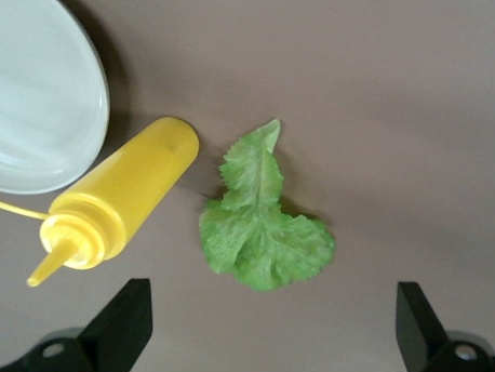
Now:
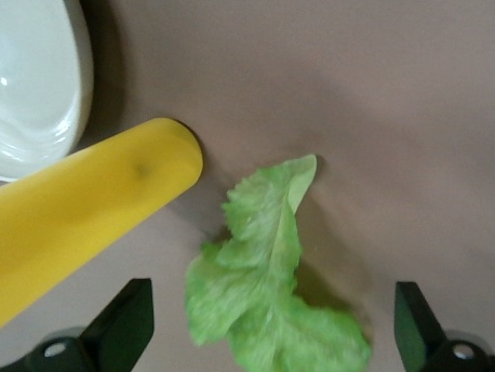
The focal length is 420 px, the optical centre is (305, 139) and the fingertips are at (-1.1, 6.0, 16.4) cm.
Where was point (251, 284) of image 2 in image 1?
[247, 219]
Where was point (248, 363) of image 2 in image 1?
[254, 277]
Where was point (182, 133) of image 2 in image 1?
[182, 125]
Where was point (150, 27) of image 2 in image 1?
[148, 57]
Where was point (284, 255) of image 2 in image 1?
[270, 186]
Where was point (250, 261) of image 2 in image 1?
[245, 202]
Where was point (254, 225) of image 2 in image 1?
[244, 176]
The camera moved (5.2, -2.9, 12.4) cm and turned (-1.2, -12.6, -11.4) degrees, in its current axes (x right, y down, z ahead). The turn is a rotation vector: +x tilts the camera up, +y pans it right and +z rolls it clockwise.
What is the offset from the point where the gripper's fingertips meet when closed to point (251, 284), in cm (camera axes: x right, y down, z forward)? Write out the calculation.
Same point in image 1: (247, 219)
Lens distortion: small
Corrected for the turn = (247, 219) rotated by (1.2, 12.6, 11.4) degrees = (326, 205)
Disparity in y = 205 - 284 = -79 px
Pixels from centre = 205 - 139 = 66 px
Depth = (focal length · move down - pixels from centre · move ahead) / disparity = (420 · (-2.9) - 66 · 12.4) / (-79) = (-1218 - 818.4) / (-79) = -2036.4 / (-79) = 25.8 cm
Right of the camera = (x - centre x) · depth / focal length = (251 - 305) · 25.8 / 420 = -3.3 cm
Down from the camera = (y - centre y) · depth / focal length = (284 - 139) · 25.8 / 420 = 8.9 cm
Offset = (right, down, depth) - fingertips = (-3.3, 8.9, 25.8) - (-1.1, 6.0, 16.4) = (-2.2, 2.9, 9.4) cm
Is that point where the fingertips would close? no
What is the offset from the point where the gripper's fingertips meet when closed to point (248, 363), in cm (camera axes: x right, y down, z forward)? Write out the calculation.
Same point in image 1: (254, 277)
Lens distortion: small
Corrected for the turn = (254, 277) rotated by (1.2, 12.6, 11.4) degrees = (321, 263)
Disparity in y = 263 - 363 = -100 px
Pixels from centre = 263 - 139 = 124 px
Depth = (focal length · move down - pixels from centre · move ahead) / disparity = (420 · (-2.9) - 124 · 12.4) / (-100) = (-1218 - 1537.6) / (-100) = -2755.6 / (-100) = 27.6 cm
Right of the camera ≈ -3.8 cm
Down from the camera ≈ 14.9 cm
Offset = (right, down, depth) - fingertips = (-3.8, 14.9, 27.6) - (-1.1, 6.0, 16.4) = (-2.7, 8.9, 11.2) cm
Is that point where the fingertips would close? no
